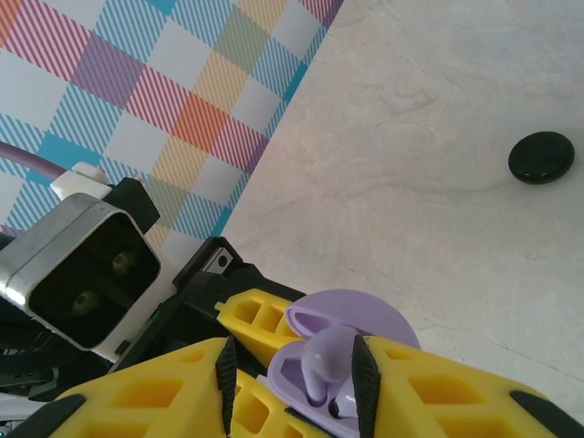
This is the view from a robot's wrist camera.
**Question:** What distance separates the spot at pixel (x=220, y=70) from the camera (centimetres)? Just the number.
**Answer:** 67.7

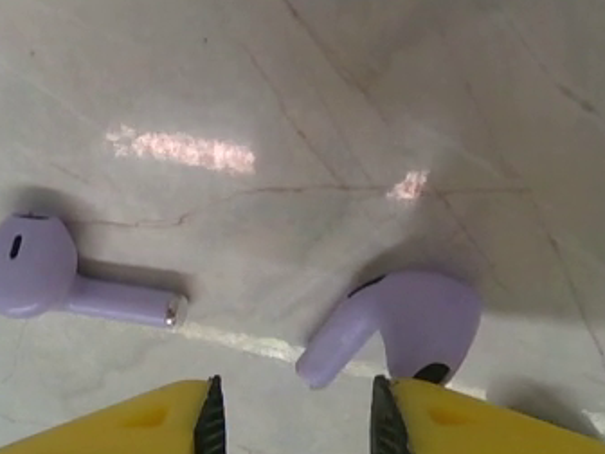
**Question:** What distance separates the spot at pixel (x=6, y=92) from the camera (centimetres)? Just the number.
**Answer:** 10.2

